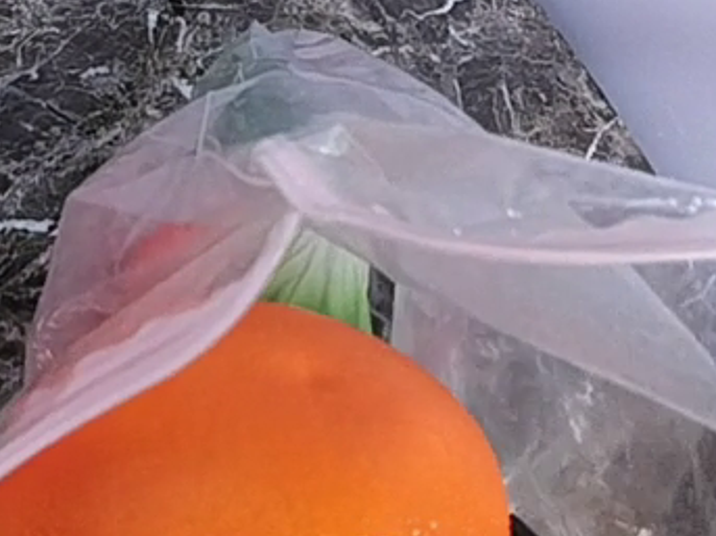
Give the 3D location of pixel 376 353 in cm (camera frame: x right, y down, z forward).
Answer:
(0.2, 1.1, 9.2)

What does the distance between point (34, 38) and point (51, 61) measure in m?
0.01

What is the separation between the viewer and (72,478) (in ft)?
0.23

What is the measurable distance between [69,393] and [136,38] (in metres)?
0.30

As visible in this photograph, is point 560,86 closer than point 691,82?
Yes

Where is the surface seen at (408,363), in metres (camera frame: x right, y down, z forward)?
(0.007, 0.013, 0.094)

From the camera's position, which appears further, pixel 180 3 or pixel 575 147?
pixel 575 147

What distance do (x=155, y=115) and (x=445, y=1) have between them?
0.28m

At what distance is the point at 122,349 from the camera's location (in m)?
0.08

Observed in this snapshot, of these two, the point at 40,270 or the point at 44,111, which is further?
the point at 44,111

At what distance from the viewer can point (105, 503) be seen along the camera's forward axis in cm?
6.8

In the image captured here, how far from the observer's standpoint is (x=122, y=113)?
31.5 centimetres

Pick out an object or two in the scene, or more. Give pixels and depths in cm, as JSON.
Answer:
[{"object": "orange round fruit", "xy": [251, 516], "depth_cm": 6.9}]

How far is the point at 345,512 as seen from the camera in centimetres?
7.2

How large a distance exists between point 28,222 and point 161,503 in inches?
9.29

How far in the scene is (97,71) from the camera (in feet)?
1.03

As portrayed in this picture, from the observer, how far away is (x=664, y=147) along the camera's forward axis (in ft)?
2.15

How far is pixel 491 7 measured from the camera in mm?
546
